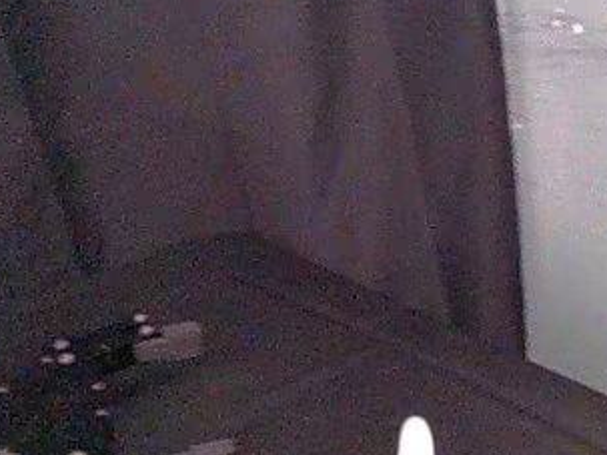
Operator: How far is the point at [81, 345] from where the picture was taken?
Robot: 40.6 centimeters
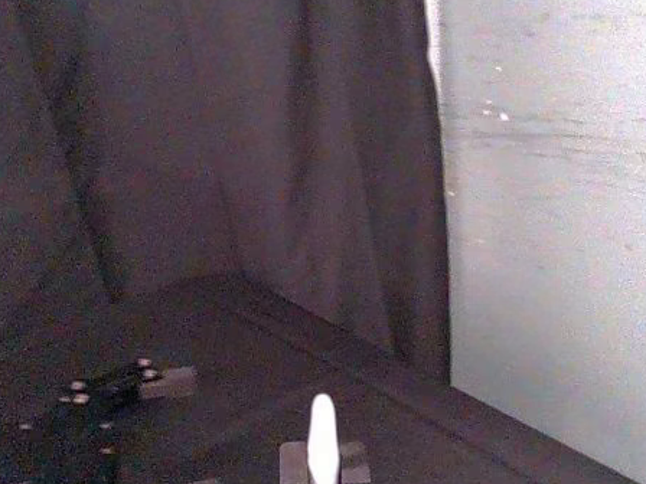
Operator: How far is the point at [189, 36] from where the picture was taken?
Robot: 68.9 centimeters
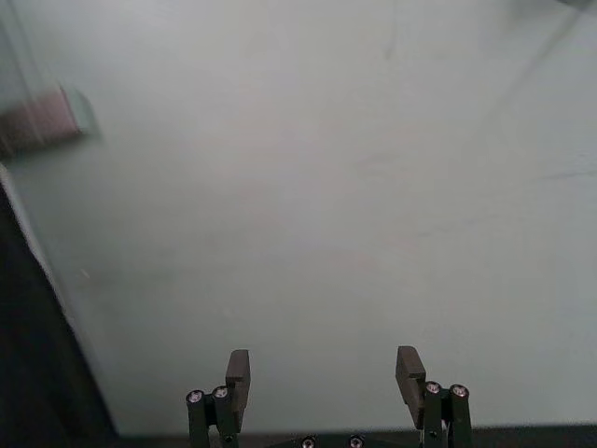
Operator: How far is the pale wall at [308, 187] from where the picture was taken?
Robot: 67.7 centimeters
